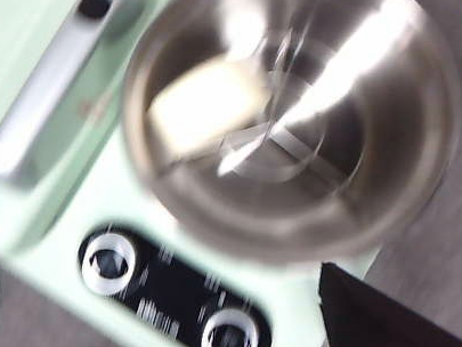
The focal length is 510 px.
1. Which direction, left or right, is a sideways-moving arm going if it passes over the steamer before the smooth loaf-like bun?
left
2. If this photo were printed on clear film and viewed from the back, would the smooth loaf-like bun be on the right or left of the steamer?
right
